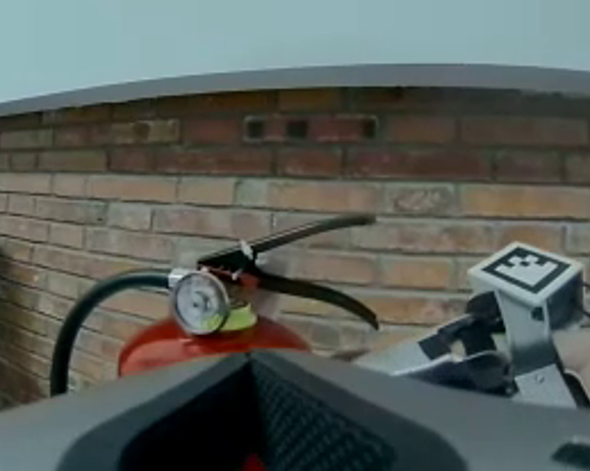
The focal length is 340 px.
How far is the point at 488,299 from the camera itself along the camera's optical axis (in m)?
0.24

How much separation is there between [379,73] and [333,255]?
297 millimetres

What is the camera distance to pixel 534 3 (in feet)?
1.16

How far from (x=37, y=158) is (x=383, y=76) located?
80.6 cm

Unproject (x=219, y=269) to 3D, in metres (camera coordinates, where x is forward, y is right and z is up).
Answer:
(0.201, -0.044, -0.021)

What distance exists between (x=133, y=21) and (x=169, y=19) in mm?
74

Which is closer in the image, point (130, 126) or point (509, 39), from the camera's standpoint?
point (509, 39)

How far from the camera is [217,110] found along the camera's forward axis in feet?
1.97

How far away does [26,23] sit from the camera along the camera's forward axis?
1.656 feet

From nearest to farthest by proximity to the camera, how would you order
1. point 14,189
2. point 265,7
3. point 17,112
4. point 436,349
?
point 436,349, point 265,7, point 17,112, point 14,189

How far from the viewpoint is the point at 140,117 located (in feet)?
2.08

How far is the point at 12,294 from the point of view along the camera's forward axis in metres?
0.74

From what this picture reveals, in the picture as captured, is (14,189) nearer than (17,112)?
No

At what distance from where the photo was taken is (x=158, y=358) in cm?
19.0

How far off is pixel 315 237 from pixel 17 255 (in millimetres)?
763

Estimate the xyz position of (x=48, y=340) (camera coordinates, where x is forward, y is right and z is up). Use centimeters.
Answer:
(72.4, -59.4, -28.0)

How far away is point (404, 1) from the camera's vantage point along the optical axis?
38.4 cm

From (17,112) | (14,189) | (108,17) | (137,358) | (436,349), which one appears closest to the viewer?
(137,358)

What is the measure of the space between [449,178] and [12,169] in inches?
39.87

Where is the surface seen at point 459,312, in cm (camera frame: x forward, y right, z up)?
(55.2, 26.8, -13.0)

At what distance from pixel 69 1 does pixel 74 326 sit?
2.067ft

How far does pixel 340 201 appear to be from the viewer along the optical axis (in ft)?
1.89

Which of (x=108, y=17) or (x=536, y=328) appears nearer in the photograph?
(x=536, y=328)
